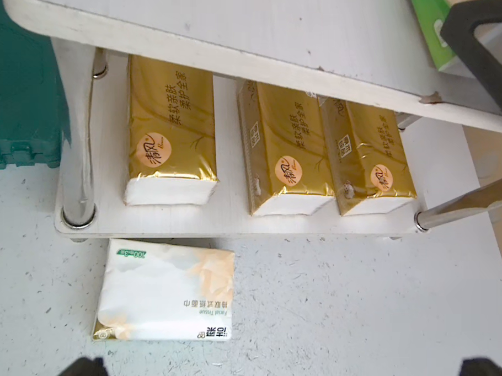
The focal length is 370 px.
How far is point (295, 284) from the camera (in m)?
0.50
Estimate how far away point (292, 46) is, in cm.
16.1
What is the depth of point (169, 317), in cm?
36.6
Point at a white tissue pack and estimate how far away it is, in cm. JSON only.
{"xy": [166, 298], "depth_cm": 37.0}
